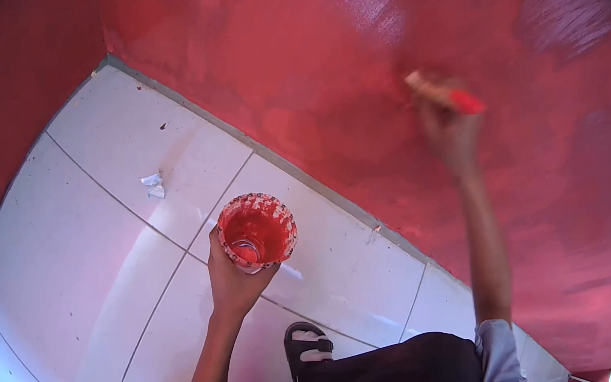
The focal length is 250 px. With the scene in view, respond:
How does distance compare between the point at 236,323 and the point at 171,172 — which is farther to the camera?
the point at 171,172

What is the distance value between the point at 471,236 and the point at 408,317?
44.9 cm

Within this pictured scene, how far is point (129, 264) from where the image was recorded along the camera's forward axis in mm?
1111

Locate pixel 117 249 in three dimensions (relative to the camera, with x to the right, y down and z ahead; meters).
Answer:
(-1.113, 0.323, 1.111)

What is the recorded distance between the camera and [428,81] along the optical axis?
23.9cm

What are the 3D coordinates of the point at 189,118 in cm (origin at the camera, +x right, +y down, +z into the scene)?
(-29.1, -18.7, 55.7)

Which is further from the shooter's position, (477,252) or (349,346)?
(349,346)

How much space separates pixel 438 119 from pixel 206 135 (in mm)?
504

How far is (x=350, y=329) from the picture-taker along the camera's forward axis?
532 millimetres

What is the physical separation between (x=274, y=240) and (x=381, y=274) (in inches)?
15.87

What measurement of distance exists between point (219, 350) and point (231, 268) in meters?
0.117

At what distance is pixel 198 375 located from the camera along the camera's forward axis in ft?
0.782

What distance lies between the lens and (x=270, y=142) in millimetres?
587

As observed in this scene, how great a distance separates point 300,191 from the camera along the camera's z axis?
1.966 feet

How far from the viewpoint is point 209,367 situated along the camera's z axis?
244mm

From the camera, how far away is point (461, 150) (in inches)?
9.65

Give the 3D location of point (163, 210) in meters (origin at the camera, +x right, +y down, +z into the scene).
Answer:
(-0.308, 0.039, 0.473)

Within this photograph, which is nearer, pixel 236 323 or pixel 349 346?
pixel 236 323

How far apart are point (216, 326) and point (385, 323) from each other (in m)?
0.475

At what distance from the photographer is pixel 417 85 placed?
0.839ft

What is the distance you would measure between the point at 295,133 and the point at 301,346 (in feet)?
1.501
